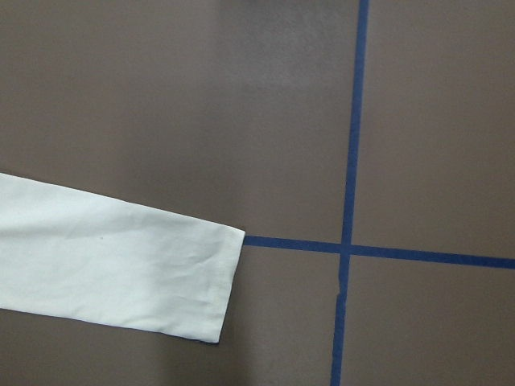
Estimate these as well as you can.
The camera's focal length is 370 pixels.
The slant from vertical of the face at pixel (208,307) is 86 degrees.
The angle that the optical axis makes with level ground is 88 degrees.
